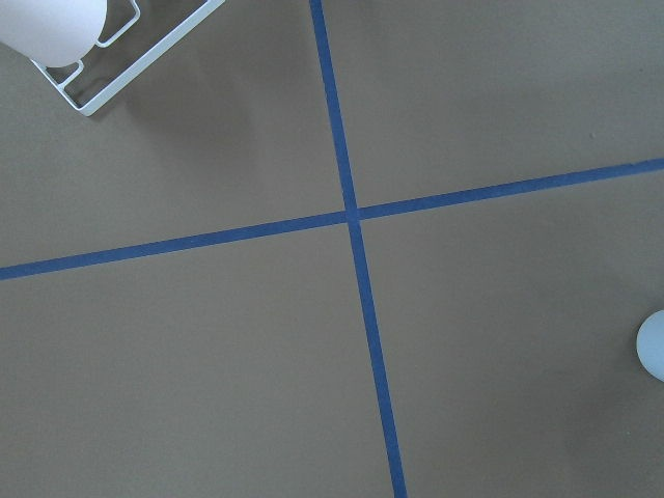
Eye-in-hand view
Input: Give me the range from the camera to the spot at pixel 403,480.
a) 381 millimetres
b) 223 millimetres
Output: a) 381 millimetres
Input: Who is nearer to the camera, the spot at pixel 451,369 or the spot at pixel 21,45?
a) the spot at pixel 21,45
b) the spot at pixel 451,369
Output: a) the spot at pixel 21,45
Input: How far is the spot at pixel 21,45 from the spot at pixel 451,369?
a) 377 millimetres
b) 218 millimetres
Output: a) 377 millimetres
Input: How far away does the spot at pixel 146,265 sit from the point where this was shot?
a) 394 millimetres
b) 227 millimetres
c) 685 millimetres
Output: a) 394 millimetres
Input: What depth would a depth sensor at the camera report for the spot at pixel 434,59?
a) 402 millimetres
b) 1534 millimetres
c) 785 millimetres
Output: a) 402 millimetres
Input: How much distance separates the camera from the spot at pixel 104,255?
a) 180 millimetres
b) 267 millimetres
c) 395 millimetres
Output: c) 395 millimetres
Input: Give me the range from the camera to the spot at pixel 604,317.
a) 386 millimetres
b) 234 millimetres
Output: a) 386 millimetres
